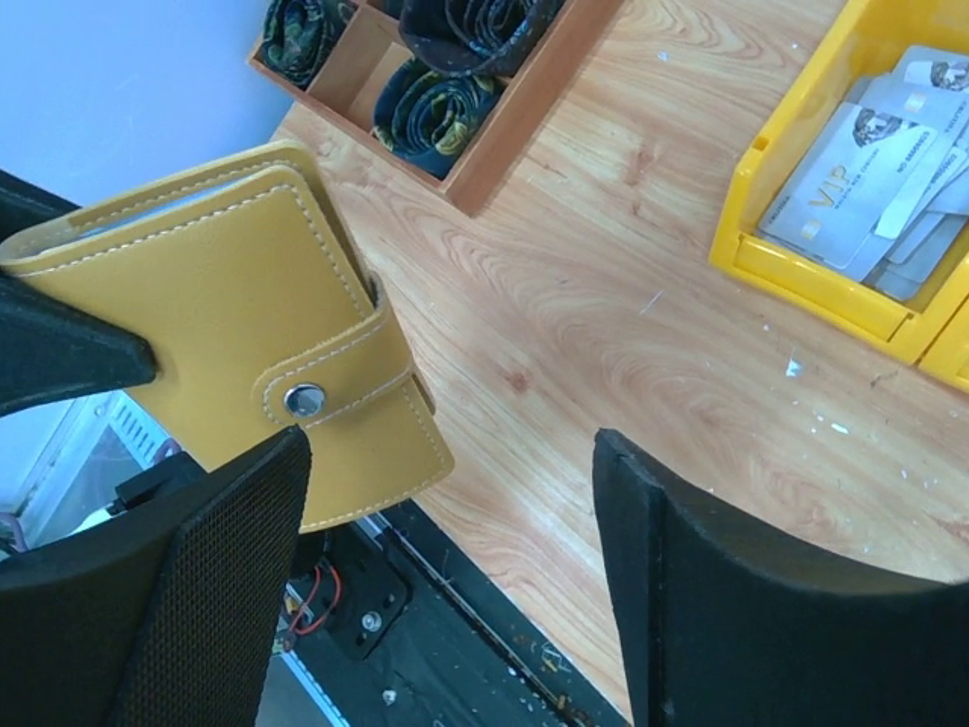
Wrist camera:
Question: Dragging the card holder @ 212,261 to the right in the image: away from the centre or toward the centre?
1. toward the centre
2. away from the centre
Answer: 1

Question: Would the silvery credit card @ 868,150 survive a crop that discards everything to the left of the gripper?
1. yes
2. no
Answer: 1

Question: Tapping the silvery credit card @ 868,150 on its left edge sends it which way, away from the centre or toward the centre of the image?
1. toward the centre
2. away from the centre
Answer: 2

